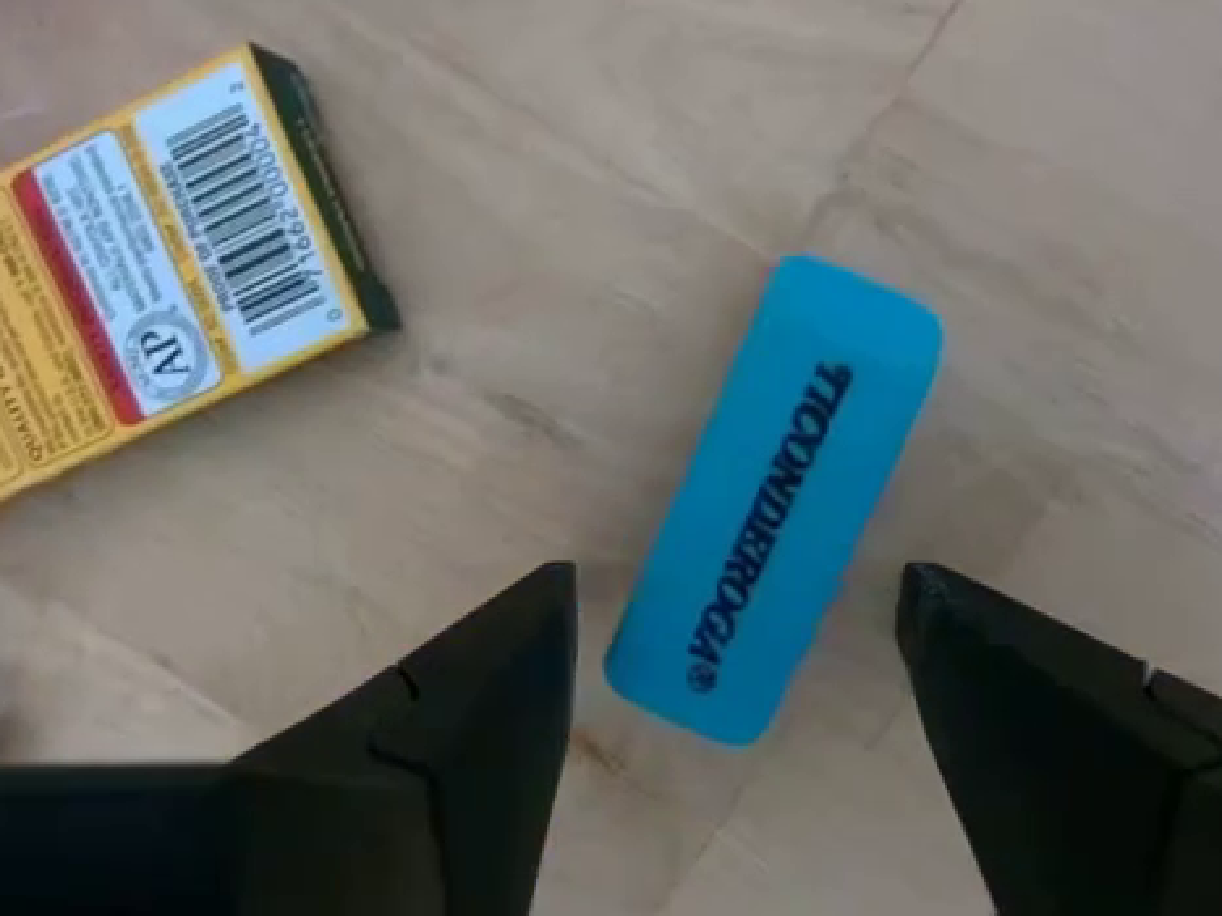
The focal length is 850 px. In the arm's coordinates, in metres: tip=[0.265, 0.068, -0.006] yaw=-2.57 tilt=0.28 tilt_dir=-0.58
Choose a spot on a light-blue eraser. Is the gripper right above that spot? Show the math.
Light-blue eraser: at (783, 485)
Going straight down, the gripper lands at: (741, 590)
Offset right in the picture ~ 0.005 m
Offset up in the picture ~ 0.015 m
Picture right, in the arm's axes = (cos(yaw), sin(yaw)) = (cos(-2.57), sin(-2.57)) = (-0.841, -0.541)
Picture up, in the arm's axes = (-sin(yaw), cos(yaw)) = (0.541, -0.841)
Move = offset right * picture right + offset up * picture up = 0.005 * (-0.841, -0.541) + 0.015 * (0.541, -0.841) = (0.004, -0.015) m
Target = tip + move = (0.265, 0.068) + (0.004, -0.015) = (0.269, 0.053) m
Distance to move = sqrt(0.004**2 + (-0.015)**2) = 0.016 m
Lined up (within 0.02 m)? 0.016 < 0.02, so yes
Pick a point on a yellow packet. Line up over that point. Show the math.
Yellow packet: at (92, 263)
Going straight down, the gripper lands at: (741, 590)
Offset right in the picture ~ -0.080 m
Offset up in the picture ~ 0.041 m
Picture right, in the arm's axes = (cos(yaw), sin(yaw)) = (cos(-2.57), sin(-2.57)) = (-0.841, -0.541)
Picture up, in the arm's axes = (-sin(yaw), cos(yaw)) = (0.541, -0.841)
Move = offset right * picture right + offset up * picture up = -0.080 * (-0.841, -0.541) + 0.041 * (0.541, -0.841) = (0.089, 0.009) m
Target = tip + move = (0.265, 0.068) + (0.089, 0.009) = (0.354, 0.077) m
Distance to move = sqrt(0.089**2 + 0.009**2) = 0.089 m
Already lined up (within 0.02 m)? 0.089 >= 0.02, so no
